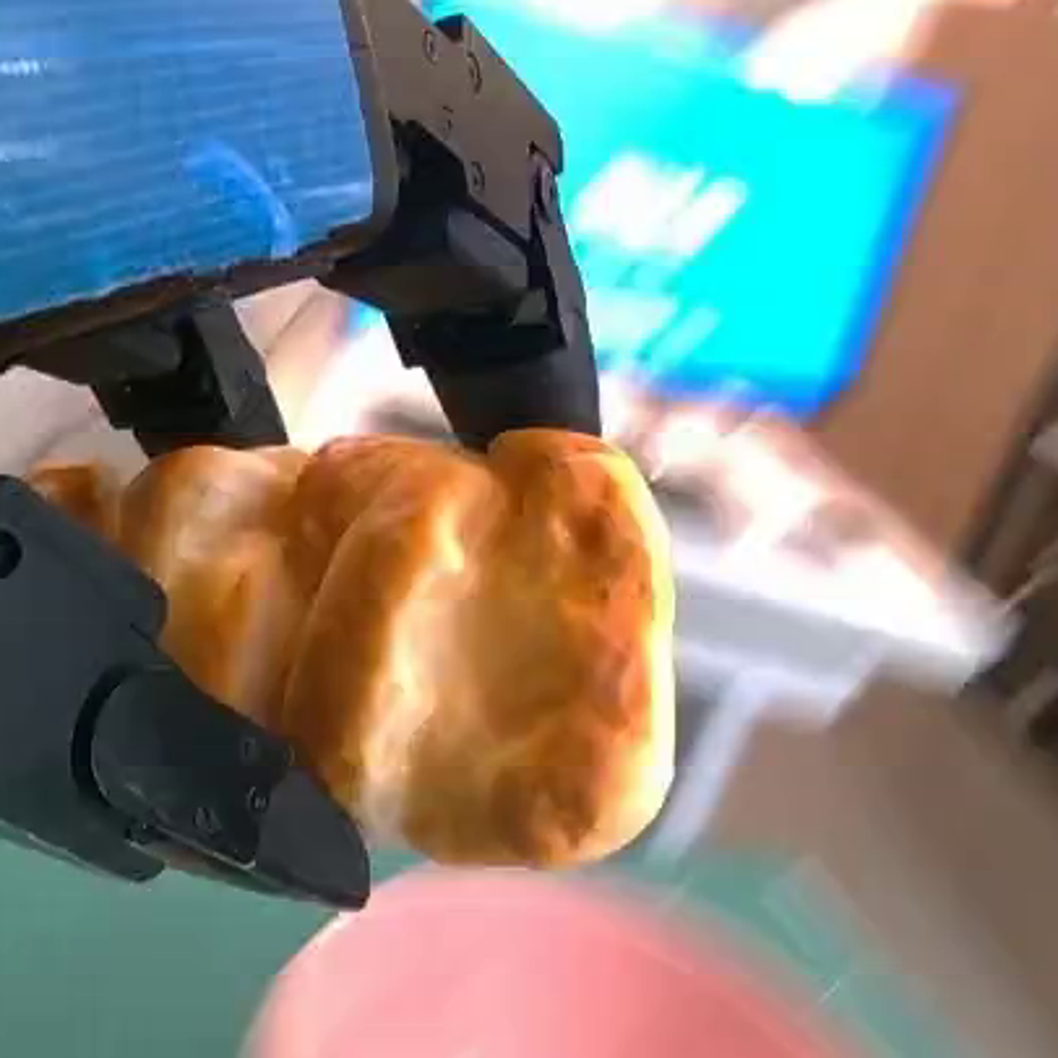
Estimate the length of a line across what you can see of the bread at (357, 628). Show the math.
True span ≈ 5.2 cm
Edges: (349, 438), (366, 829)
Span in the image = √((366 - 349)² + (829 - 438)²) = 391 px
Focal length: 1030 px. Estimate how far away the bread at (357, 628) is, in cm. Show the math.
Depth = focal length × true span / span in the image = 1030 × 5.2 / 391 = 13.7 cm
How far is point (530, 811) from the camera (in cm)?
12.6
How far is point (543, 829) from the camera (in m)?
0.12
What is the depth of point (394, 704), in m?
0.13
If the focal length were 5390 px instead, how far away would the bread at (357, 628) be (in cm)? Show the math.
Depth = focal length × true span / span in the image = 5390 × 5.2 / 391 = 71.7 cm
